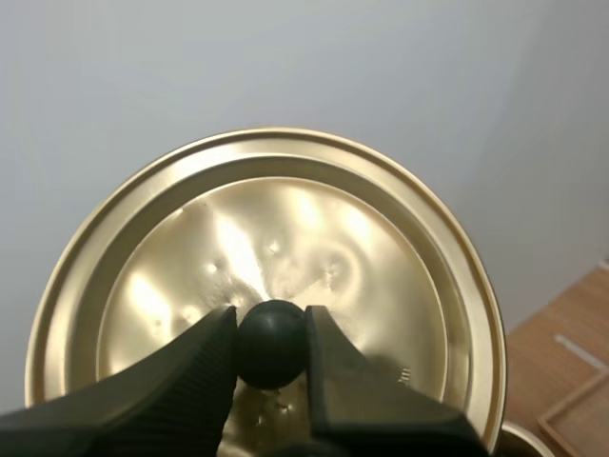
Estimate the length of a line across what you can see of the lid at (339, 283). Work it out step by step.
True size ≈ 16.2 cm
Endpoints: (62, 257), (494, 298)
Size in pixels = √((494 - 62)² + (298 - 257)²) = 434 px
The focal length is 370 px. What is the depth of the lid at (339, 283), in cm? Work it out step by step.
Depth = focal length · true size / size in pixels = 370 · 16.2 / 434 = 13.8 cm
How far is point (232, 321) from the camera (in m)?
0.12
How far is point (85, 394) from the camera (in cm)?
6.6
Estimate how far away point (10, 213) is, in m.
0.37
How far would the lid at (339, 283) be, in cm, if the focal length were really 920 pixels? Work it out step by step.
Depth = focal length · true size / size in pixels = 920 · 16.2 / 434 = 34.3 cm
